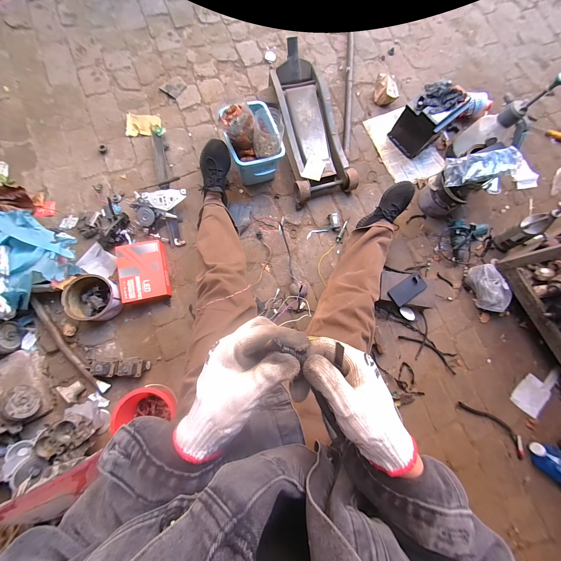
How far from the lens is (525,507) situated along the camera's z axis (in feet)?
2.967

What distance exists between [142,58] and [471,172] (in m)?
1.425

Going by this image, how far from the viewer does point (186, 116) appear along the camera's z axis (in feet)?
3.407

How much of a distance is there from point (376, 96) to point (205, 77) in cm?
77.3

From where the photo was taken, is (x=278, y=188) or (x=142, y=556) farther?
(x=278, y=188)

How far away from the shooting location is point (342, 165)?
96.6 cm

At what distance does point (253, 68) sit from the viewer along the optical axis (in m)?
1.096

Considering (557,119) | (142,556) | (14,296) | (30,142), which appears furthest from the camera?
(557,119)

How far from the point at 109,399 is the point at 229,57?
1505mm

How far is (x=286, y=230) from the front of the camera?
983 mm

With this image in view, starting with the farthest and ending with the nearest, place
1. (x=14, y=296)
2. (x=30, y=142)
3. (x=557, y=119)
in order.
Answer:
1. (x=557, y=119)
2. (x=30, y=142)
3. (x=14, y=296)

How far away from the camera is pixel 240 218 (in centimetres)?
95.8

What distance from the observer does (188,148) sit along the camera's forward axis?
101.7 centimetres

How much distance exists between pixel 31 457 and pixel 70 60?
1518 mm

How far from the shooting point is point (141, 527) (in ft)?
0.591

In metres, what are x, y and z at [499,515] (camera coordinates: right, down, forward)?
(0.811, 0.870, 0.886)

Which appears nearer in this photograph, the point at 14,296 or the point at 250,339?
the point at 250,339

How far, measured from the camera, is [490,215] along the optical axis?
40.64 inches

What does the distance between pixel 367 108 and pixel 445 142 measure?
1.232 feet

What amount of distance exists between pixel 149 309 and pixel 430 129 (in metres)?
1.264

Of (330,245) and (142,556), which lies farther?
(330,245)

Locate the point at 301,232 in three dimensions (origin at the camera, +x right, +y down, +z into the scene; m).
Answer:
(0.088, -0.199, 0.988)

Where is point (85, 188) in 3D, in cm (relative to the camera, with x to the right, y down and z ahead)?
(-76.8, -36.2, 94.1)
